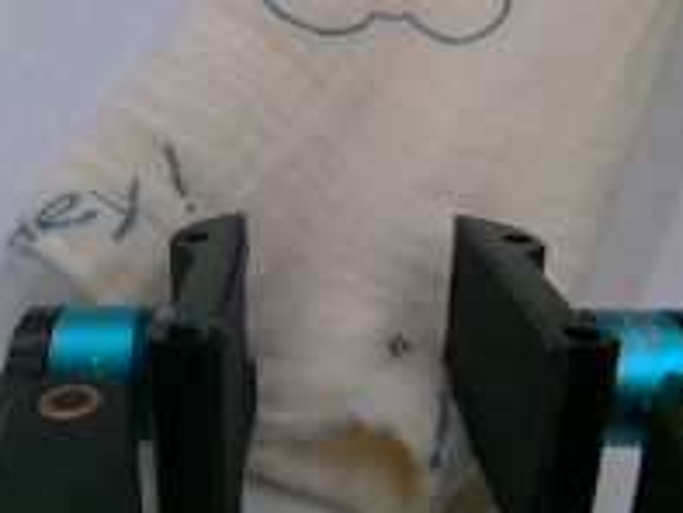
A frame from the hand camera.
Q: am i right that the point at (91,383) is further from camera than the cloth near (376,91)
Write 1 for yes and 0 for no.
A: 0
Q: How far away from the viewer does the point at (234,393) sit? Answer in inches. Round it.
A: 3
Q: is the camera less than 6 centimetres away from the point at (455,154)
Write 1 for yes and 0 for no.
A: 0
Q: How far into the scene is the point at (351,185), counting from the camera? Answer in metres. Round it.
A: 0.11
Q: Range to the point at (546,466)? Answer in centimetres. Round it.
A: 7
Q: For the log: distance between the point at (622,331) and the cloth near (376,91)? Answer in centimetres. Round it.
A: 6
